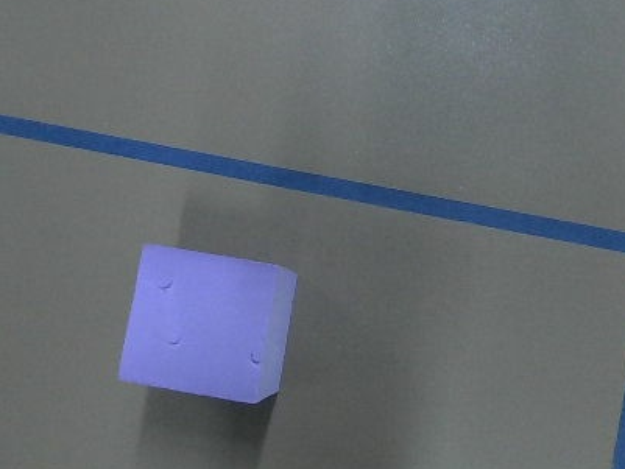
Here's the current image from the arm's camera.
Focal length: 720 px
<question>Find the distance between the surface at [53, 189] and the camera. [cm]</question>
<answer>The surface at [53, 189] sits about 39.0 cm away.</answer>
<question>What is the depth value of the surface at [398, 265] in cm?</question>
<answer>That's 36.4 cm.</answer>
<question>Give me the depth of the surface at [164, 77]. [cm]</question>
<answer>Maybe 39.0 cm.</answer>
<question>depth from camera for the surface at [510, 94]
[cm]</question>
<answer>It's about 36.8 cm away.</answer>
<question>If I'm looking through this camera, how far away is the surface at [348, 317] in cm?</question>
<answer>About 36.4 cm from the camera.</answer>
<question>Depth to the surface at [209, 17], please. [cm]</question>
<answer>I'd estimate 39.1 cm.</answer>
